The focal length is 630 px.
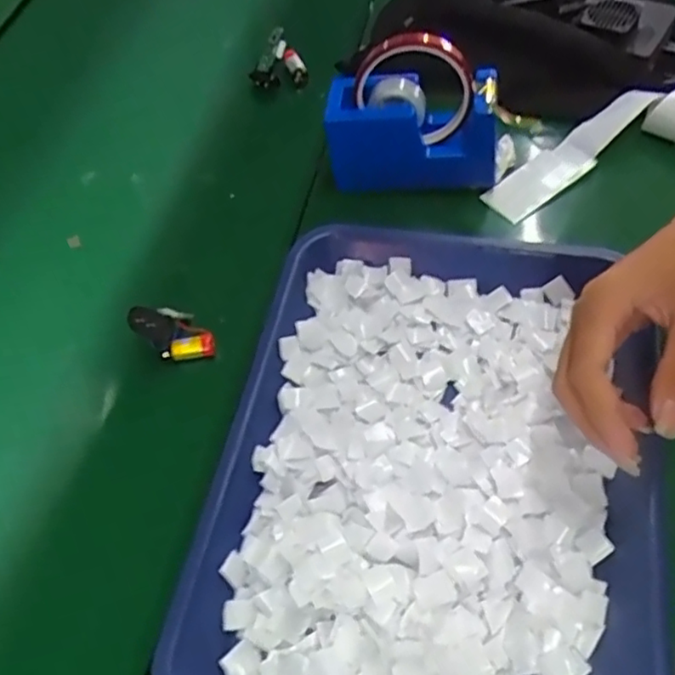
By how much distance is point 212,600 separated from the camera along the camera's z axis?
352mm

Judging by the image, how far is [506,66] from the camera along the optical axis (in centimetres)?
56.8

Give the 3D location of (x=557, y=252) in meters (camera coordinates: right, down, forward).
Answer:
(0.154, -0.060, 0.442)

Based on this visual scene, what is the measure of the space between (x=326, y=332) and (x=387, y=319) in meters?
0.045

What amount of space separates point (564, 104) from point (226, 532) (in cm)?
44.4

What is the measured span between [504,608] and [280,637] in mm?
124

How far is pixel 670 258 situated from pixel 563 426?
0.399ft

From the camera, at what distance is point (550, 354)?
16.79 inches

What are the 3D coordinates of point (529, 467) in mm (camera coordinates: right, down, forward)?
(115, 78, 379)

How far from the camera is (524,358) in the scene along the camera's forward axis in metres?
0.431

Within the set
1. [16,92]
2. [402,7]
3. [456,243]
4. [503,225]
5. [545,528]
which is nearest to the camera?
[545,528]

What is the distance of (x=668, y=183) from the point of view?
52.1 centimetres

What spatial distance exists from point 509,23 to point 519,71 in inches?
2.04

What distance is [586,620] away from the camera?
13.30 inches

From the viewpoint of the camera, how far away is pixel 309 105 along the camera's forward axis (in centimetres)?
71.1

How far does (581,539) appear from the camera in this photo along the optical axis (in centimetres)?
35.8

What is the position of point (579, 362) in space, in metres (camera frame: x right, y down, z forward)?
(0.125, 0.013, 0.326)

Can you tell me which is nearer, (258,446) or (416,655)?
(416,655)

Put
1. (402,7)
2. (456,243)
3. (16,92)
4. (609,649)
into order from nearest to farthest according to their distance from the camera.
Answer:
(609,649) < (16,92) < (456,243) < (402,7)

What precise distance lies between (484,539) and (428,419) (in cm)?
8.3

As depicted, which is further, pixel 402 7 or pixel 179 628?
pixel 402 7

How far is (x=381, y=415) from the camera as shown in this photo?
1.344ft

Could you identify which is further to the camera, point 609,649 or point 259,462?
point 259,462
